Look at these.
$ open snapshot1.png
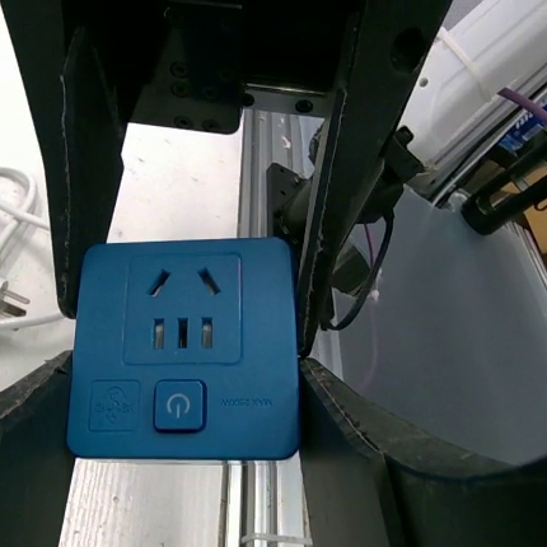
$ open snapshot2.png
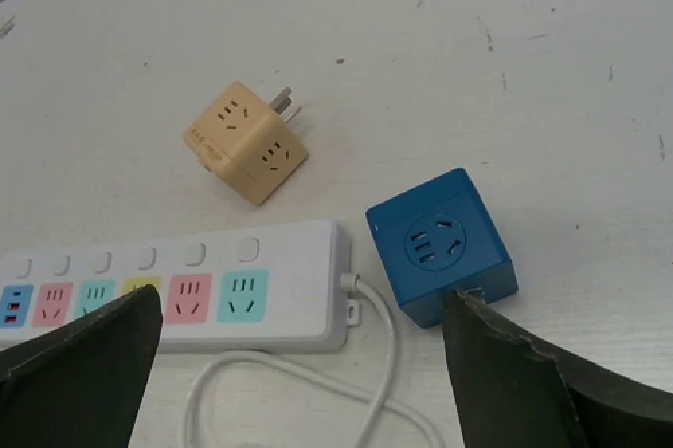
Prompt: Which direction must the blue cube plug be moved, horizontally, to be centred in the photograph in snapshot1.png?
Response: right

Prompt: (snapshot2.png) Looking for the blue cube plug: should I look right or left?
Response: right

